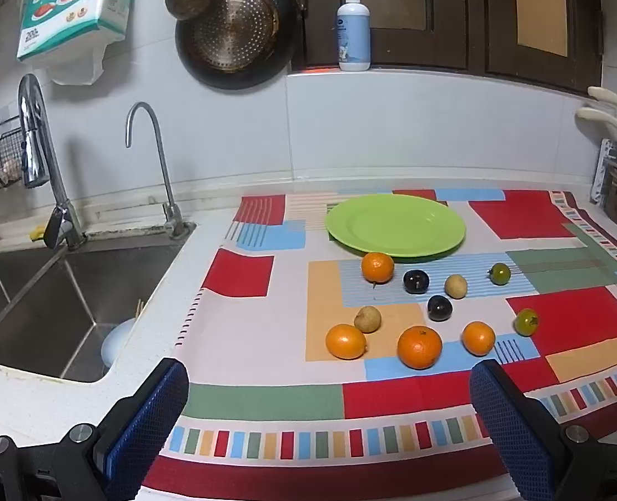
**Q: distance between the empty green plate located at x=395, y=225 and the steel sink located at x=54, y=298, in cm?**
69.2 cm

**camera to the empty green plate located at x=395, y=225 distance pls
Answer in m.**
0.536 m

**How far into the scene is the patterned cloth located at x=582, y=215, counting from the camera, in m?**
0.546 m

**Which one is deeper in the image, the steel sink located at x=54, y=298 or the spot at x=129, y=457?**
The steel sink located at x=54, y=298

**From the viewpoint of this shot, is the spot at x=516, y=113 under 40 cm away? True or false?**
False

